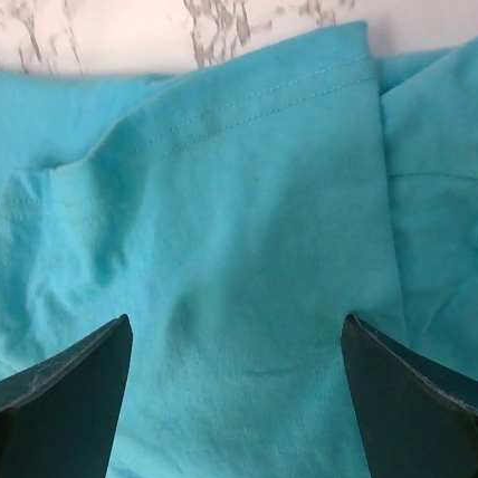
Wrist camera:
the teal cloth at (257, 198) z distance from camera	145 mm
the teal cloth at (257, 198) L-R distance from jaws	right by 7 mm
